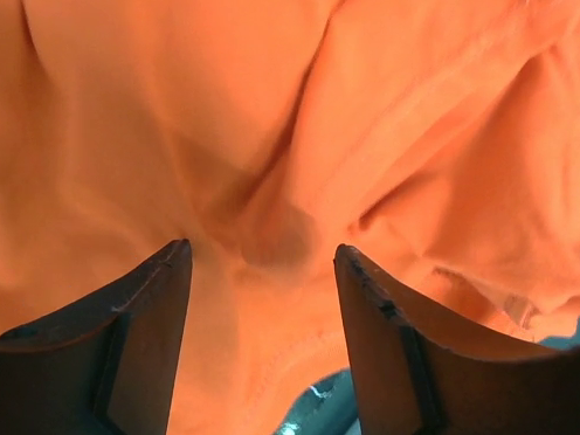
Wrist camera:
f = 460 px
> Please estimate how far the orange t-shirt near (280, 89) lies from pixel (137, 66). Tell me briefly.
I get 4.6 centimetres.
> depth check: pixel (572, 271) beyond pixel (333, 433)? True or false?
false
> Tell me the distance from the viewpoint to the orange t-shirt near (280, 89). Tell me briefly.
Depth: 15.1 centimetres.
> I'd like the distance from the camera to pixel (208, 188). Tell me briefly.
15.4 centimetres from the camera.
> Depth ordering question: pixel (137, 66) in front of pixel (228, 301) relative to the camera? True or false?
true
